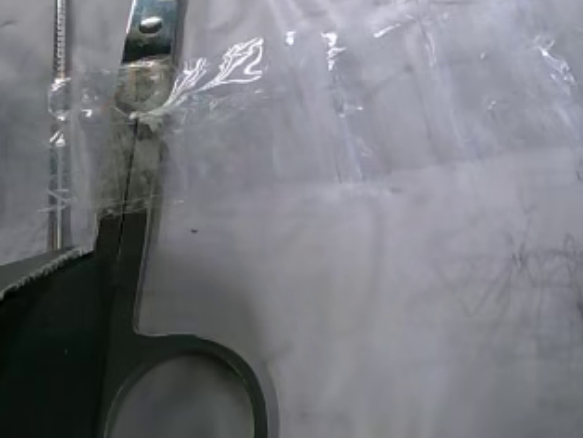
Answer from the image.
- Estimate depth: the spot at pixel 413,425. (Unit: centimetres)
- 9.3 cm
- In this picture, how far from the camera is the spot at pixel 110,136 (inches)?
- 4.8 in
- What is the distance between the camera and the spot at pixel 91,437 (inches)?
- 3.6 in
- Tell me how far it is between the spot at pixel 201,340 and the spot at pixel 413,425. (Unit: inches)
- 1.2 in
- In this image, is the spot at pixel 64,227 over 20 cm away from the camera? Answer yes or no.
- no
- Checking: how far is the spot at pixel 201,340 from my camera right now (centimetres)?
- 10.0 cm
